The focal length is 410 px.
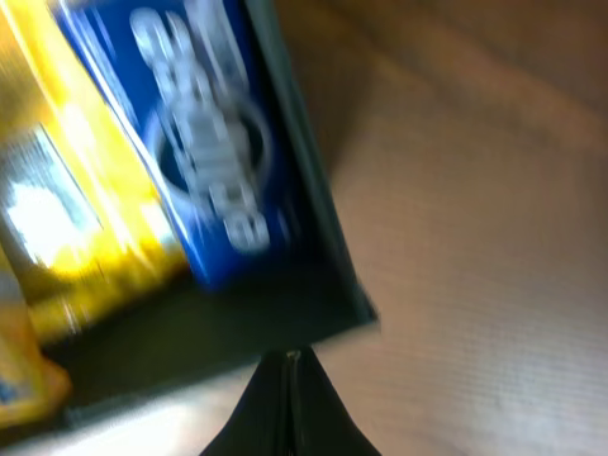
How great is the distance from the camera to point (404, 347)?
0.207 m

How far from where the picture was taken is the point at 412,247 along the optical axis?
18.6cm

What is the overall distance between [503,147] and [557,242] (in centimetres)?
5.9

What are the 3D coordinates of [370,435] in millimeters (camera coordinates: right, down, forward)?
(36, 114, 226)

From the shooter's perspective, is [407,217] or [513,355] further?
[513,355]

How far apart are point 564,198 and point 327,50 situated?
12.8 cm

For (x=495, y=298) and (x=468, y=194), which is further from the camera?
(x=495, y=298)

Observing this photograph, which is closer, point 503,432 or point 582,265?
point 582,265

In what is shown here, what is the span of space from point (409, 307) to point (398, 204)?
5.3cm

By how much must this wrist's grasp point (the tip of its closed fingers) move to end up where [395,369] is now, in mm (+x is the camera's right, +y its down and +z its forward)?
(51, 38, 117)

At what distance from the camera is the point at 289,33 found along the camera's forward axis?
0.144 meters

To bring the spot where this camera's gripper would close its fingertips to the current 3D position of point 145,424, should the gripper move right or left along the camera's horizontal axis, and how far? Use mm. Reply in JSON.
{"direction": "left", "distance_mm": 74}

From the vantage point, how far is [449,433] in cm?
23.6

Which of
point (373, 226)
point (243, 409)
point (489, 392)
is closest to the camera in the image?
point (243, 409)

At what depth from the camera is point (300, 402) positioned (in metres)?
0.068

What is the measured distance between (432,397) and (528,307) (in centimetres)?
6.9

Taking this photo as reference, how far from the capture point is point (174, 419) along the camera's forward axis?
201 millimetres

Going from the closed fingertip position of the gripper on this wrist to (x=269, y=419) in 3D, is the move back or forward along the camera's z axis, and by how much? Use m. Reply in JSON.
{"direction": "back", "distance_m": 0.031}

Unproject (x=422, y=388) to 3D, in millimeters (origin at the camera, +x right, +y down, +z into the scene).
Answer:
(63, 85, 220)

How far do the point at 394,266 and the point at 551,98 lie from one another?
95mm

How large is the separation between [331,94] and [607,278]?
171mm

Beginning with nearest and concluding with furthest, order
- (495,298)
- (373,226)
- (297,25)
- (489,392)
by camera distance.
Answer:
1. (297,25)
2. (373,226)
3. (495,298)
4. (489,392)

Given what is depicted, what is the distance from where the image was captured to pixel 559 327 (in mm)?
219

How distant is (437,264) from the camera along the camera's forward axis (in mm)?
192

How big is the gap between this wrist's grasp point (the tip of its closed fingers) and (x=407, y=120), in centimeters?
11.3

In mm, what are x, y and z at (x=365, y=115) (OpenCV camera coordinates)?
(24, -44, 161)

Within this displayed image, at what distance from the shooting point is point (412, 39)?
0.501ft
